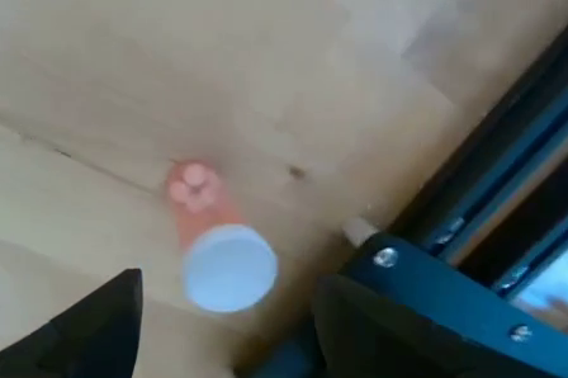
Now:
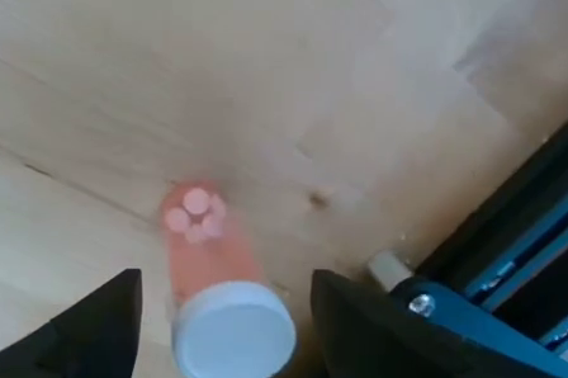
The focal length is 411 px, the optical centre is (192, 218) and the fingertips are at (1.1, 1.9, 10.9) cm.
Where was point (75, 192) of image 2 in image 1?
[93, 171]
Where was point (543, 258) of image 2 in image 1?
[487, 213]
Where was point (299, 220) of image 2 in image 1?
[282, 190]
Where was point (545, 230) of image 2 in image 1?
[487, 189]
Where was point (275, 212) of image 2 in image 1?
[261, 183]
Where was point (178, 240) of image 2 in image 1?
[181, 208]
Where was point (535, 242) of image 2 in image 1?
[479, 199]
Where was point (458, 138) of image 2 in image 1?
[410, 117]
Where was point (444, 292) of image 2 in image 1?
[406, 246]
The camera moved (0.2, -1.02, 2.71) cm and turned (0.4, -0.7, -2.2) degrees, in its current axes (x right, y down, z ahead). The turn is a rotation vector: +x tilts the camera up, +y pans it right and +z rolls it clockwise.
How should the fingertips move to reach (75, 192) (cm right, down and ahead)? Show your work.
Same point in image 1: (93, 171)
Lens distortion: small
Without the rotation = (93, 171) rotated by (-0.4, 0.7, 2.2) degrees = (100, 170)
Parallax in x = 100 - 75 = 25 px
Pixels from centre = 100 - 192 = -92 px
Depth = (focal length * move right - pixels from centre * move ahead) / parallax = (411 * 0.2 - (-92) * 2.71) / 25 = (82.2 - (-249.32)) / 25 = 331.52 / 25 = 13.3 cm
Right of the camera = (x - centre x) * depth / focal length = (75 - 192) * 13.3 / 411 = -3.8 cm
Down from the camera = (y - centre y) * depth / focal length = (192 - 218) * 13.3 / 411 = -0.8 cm
Offset = (right, down, depth) - fingertips = (-3.8, -0.8, 13.3) - (1.1, 1.9, 10.9) = (-4.9, -2.7, 2.4) cm
Between the fingers? no
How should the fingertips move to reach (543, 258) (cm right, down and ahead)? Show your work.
Same point in image 1: (487, 213)
Lens distortion: small
Without the rotation = (487, 213) rotated by (-0.4, 0.7, 2.2) degrees = (495, 227)
Parallax in x = 495 - 543 = -48 px
Pixels from centre = 495 - 192 = 303 px
Depth = (focal length * move right - pixels from centre * move ahead) / parallax = (411 * 0.2 - 303 * 2.71) / (-48) = (82.2 - 821.13) / (-48) = -738.93 / (-48) = 15.4 cm
Right of the camera = (x - centre x) * depth / focal length = (543 - 192) * 15.4 / 411 = 13.2 cm
Down from the camera = (y - centre y) * depth / focal length = (258 - 218) * 15.4 / 411 = 1.5 cm
Offset = (right, down, depth) - fingertips = (13.2, 1.5, 15.4) - (1.1, 1.9, 10.9) = (12.1, -0.4, 4.5) cm
Between the fingers? no
